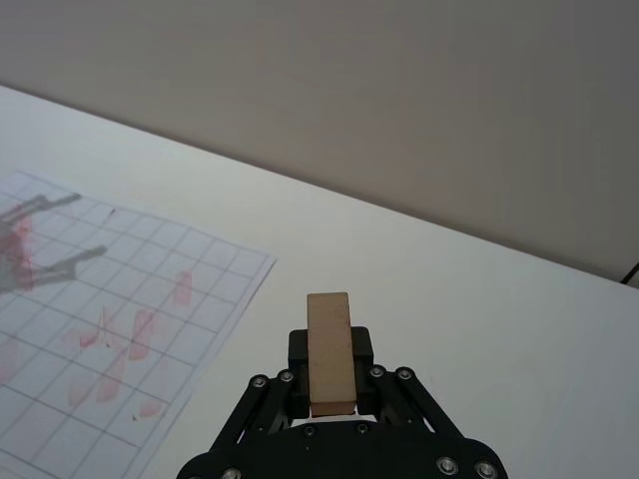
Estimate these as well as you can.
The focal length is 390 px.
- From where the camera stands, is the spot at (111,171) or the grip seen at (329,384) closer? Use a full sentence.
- In this photo, of the spot at (111,171) and the grip seen at (329,384), the one closer to the camera is the grip seen at (329,384).
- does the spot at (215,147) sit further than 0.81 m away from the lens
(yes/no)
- No.
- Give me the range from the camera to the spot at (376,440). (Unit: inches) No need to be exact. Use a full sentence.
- The spot at (376,440) sits 4 in from the camera.
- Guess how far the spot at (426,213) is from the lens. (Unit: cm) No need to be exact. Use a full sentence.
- The distance from the camera to the spot at (426,213) is 41 cm.
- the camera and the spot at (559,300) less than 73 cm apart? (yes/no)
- Yes.
